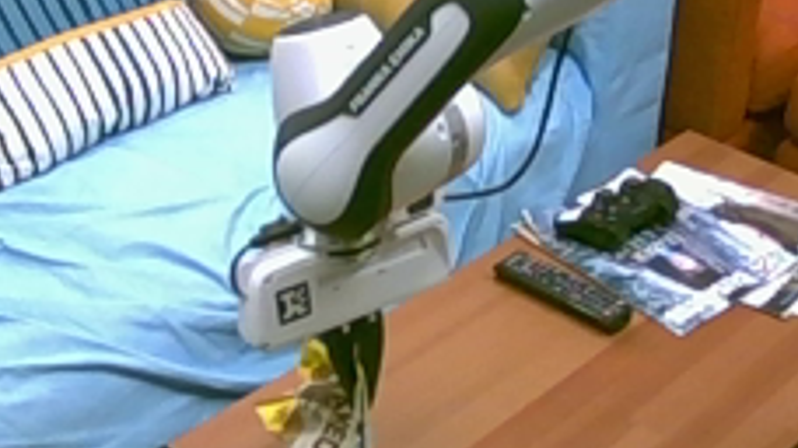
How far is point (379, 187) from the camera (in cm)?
96.9
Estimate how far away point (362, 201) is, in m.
0.974
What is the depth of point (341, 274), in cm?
116.1
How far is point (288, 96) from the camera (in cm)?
108.3
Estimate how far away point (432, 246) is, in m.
1.206
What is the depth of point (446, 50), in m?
0.901
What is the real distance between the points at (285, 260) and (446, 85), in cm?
27.0
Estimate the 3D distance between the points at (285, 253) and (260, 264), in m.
0.022
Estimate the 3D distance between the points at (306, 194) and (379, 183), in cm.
5.6
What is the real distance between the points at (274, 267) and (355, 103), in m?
0.216
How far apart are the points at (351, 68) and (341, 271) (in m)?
0.182
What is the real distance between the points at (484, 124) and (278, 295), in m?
0.220
